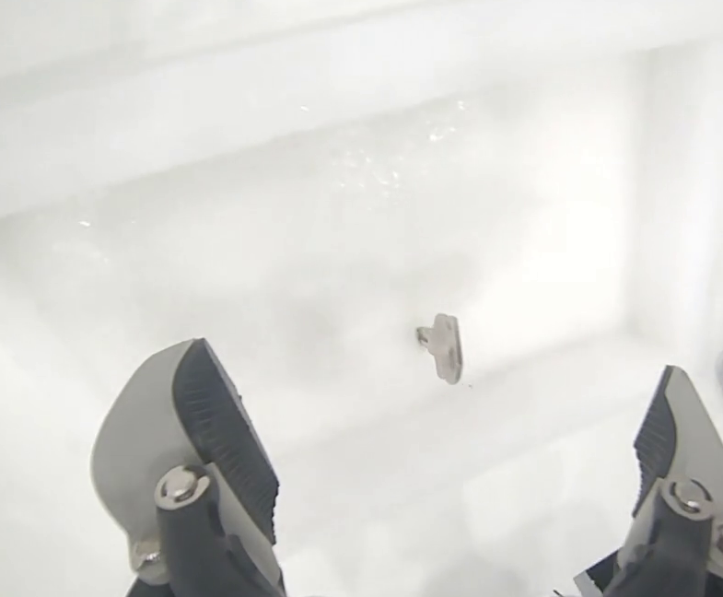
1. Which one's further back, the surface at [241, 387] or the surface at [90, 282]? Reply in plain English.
The surface at [241, 387] sits farther back.
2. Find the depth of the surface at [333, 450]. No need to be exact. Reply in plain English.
Approximately 7 inches.
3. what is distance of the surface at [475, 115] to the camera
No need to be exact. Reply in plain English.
Approximately 6 inches.
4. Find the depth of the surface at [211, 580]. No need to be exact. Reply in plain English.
Estimated at 3 inches.
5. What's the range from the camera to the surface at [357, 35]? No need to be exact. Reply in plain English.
Its depth is about 4 inches.
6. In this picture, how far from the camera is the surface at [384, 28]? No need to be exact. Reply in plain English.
I'd say 4 inches.
